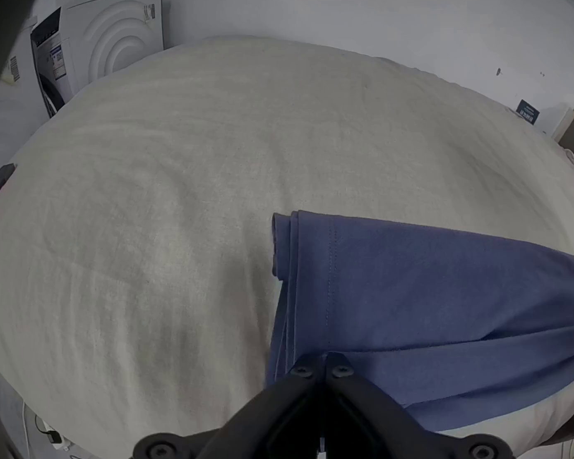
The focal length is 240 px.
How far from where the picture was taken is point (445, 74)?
77.9 centimetres

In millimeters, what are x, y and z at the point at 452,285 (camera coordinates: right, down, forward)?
(92, 30, 106)

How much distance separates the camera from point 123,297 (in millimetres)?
125

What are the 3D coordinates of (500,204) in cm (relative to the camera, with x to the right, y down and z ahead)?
(26.4, -4.1, 21.0)

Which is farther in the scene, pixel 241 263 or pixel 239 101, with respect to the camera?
pixel 239 101

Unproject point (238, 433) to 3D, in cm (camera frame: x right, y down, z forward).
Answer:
(-1.6, 5.6, 4.8)

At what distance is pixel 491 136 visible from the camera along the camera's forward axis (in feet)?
1.137

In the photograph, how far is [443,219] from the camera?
18.1 centimetres

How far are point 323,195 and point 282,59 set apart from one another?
0.463 metres

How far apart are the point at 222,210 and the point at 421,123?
1.055 ft

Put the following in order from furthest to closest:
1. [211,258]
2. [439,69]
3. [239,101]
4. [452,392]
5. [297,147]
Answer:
[439,69] > [239,101] > [297,147] > [211,258] > [452,392]

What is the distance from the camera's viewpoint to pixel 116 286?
0.129 m

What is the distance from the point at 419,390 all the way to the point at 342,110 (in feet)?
1.039

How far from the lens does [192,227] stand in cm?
15.9

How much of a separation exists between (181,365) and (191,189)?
0.426 ft

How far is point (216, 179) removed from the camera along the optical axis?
0.190 metres

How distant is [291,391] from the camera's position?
0.070m

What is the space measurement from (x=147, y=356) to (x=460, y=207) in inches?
11.31

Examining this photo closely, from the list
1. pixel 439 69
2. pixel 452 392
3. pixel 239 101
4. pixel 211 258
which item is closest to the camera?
pixel 452 392

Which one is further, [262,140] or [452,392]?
[262,140]

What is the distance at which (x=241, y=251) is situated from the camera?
5.89 inches

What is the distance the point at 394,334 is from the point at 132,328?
15.0 cm

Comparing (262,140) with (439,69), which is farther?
(439,69)
